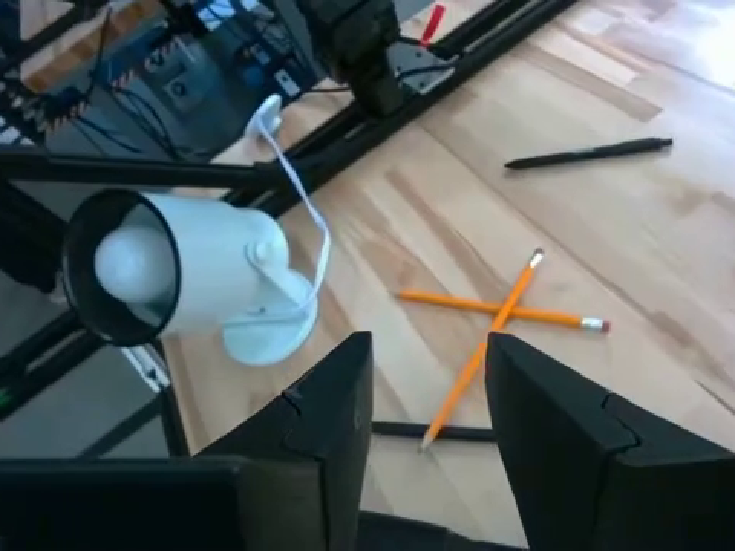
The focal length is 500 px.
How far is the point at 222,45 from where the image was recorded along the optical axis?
257.0 cm

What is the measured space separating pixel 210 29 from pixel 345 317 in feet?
8.981

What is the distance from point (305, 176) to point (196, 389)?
0.831 feet

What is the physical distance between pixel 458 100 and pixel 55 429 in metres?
1.838

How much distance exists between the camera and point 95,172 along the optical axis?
447mm

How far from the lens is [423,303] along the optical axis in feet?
1.449

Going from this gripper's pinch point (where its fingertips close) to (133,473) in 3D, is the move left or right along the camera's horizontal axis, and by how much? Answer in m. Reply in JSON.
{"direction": "left", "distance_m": 0.032}

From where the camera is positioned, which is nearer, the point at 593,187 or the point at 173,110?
the point at 593,187

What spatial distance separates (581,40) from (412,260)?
321 mm

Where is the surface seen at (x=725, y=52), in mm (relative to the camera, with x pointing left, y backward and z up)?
(-337, -450, 210)

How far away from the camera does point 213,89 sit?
242.5cm

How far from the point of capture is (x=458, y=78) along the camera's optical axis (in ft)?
1.876

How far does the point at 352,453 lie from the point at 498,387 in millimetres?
34

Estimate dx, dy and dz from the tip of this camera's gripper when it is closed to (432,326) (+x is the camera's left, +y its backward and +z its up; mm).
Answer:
(-40, -317, -26)

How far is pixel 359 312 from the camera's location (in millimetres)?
465

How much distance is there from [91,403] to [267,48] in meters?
1.687

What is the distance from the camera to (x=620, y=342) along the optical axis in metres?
0.354

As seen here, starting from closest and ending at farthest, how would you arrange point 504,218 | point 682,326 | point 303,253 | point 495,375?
point 495,375, point 682,326, point 504,218, point 303,253

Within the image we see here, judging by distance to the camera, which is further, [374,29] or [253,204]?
[253,204]

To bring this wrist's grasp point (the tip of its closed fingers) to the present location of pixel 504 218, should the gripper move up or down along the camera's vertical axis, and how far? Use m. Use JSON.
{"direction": "up", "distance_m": 0.071}

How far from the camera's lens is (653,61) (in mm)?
481

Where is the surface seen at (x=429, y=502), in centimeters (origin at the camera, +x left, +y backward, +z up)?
(-4.4, -35.2, -16.0)

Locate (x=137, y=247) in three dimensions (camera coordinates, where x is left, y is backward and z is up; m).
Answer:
(0.164, -0.364, 0.020)

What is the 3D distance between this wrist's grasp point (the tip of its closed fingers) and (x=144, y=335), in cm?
29.4

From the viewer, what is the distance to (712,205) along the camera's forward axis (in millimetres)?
379

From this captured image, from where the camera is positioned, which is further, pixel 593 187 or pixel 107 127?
pixel 107 127

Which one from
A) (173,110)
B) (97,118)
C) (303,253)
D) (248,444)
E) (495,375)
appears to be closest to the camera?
(248,444)
